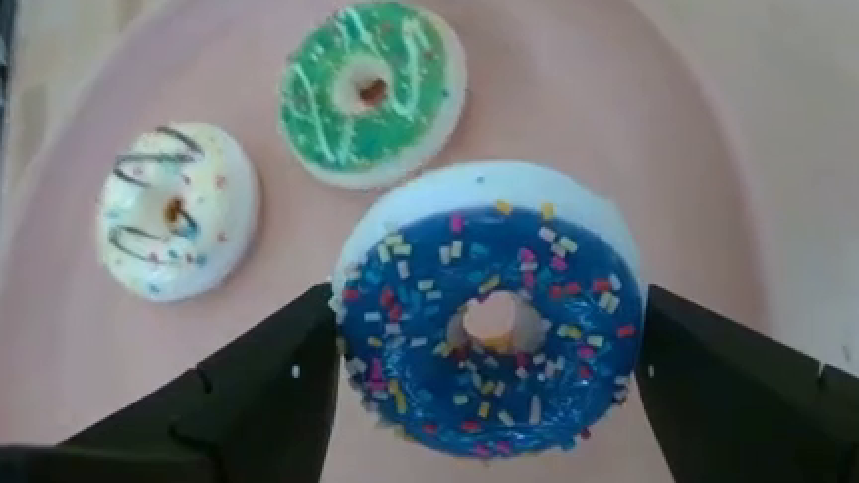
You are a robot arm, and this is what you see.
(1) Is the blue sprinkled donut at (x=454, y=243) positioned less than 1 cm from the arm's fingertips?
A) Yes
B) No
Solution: B
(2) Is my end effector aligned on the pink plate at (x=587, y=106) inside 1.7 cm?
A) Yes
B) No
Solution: B
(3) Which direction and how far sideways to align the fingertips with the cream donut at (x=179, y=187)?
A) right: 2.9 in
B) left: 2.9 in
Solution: B
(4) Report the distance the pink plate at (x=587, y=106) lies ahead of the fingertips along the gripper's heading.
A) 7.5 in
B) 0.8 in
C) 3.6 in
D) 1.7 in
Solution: D
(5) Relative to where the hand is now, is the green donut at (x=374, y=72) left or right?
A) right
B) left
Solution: B
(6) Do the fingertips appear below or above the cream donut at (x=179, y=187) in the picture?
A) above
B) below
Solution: B
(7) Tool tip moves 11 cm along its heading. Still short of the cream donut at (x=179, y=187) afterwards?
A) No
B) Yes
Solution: A
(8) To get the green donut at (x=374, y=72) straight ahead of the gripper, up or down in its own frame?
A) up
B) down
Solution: A
